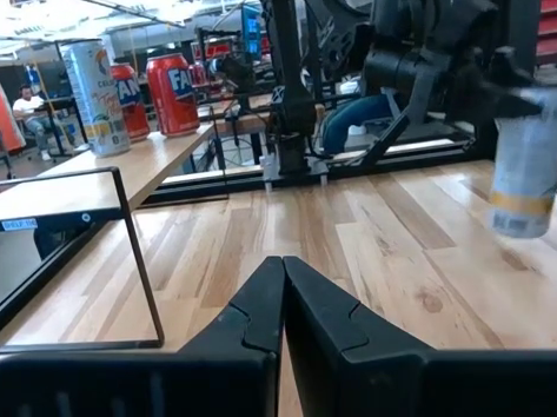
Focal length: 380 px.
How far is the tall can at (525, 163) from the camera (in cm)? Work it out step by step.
Actual span ≈ 15.3 cm
Edge pixels: (512, 235), (540, 86)
Span in pixels = √((540 − 512)² + (235 − 86)²) = 152 px
Distance = focal length × actual span / span in pixels = 380 × 15.3 / 152 = 38.2 cm
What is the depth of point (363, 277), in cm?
42.6
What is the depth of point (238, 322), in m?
0.067
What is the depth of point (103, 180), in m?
0.421
